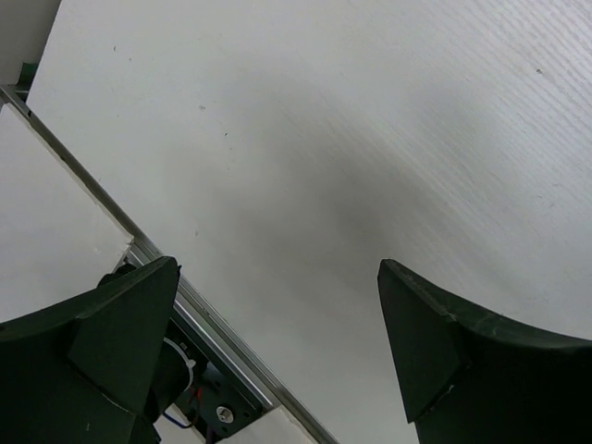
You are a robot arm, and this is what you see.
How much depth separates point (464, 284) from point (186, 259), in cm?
Point (186, 259) is 8.6 centimetres farther back.

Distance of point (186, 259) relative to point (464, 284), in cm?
My estimate is 22.8 centimetres.

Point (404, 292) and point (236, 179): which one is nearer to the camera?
That would be point (404, 292).

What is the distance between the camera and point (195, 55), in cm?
About 26.5 centimetres from the camera.

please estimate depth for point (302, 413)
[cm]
Point (302, 413) sits about 33.2 centimetres away.

